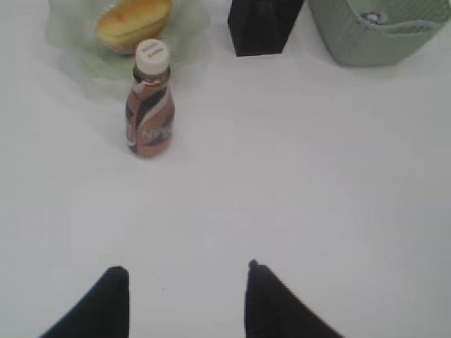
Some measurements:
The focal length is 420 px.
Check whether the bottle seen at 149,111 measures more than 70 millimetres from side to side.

no

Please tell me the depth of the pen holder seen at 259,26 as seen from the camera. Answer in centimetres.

57.1

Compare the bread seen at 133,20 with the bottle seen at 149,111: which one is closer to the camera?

bottle

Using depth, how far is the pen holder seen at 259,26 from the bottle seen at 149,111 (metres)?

0.231

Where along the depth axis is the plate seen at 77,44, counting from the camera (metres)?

0.581

